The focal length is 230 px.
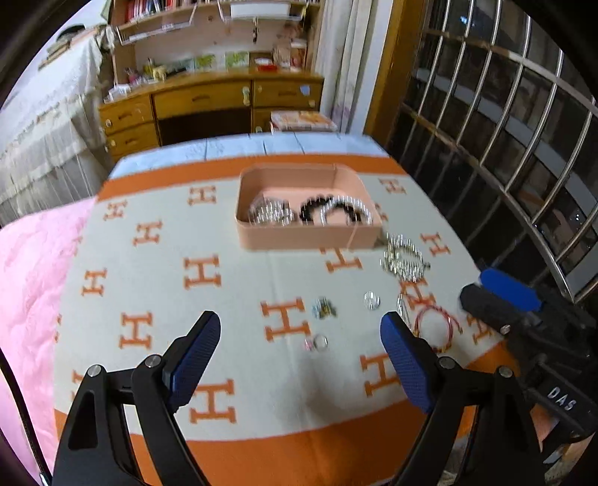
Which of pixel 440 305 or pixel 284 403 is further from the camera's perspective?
pixel 440 305

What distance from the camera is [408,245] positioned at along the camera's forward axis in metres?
0.312

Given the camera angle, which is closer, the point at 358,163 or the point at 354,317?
the point at 354,317

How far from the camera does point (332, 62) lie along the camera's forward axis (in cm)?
78.5

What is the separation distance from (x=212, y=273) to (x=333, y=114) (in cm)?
111.3

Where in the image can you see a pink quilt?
(25,284)

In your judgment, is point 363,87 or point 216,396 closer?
point 216,396

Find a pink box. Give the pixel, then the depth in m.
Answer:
(310, 236), 0.271 m

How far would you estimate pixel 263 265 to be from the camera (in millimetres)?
272

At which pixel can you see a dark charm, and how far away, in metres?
[323,308], 0.245 metres

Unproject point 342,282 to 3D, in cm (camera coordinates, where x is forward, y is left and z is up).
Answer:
(26.7, -5.4, -3.5)

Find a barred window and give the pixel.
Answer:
(504,150)

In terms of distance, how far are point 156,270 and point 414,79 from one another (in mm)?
1040

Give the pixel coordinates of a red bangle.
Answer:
[435,329]

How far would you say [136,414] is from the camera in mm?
146

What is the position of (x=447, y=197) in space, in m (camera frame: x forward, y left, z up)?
(0.638, -0.504, 0.190)

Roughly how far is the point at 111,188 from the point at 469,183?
92.5cm

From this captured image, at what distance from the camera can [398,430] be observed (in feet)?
0.539

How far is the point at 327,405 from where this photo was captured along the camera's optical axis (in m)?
0.182

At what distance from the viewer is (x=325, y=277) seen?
270 millimetres

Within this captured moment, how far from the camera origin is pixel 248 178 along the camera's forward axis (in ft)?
1.047

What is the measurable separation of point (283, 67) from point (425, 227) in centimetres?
126.5

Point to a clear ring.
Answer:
(317, 342)
